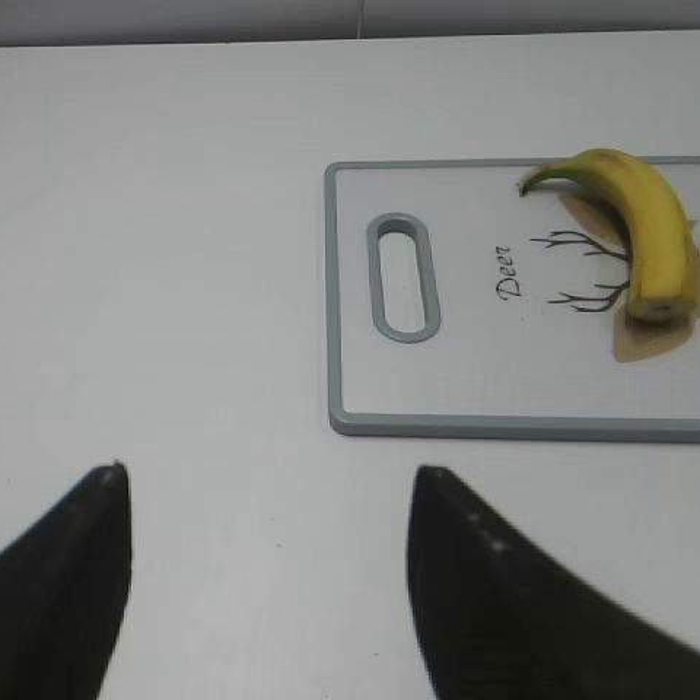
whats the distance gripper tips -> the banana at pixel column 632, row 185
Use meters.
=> 0.423 metres.
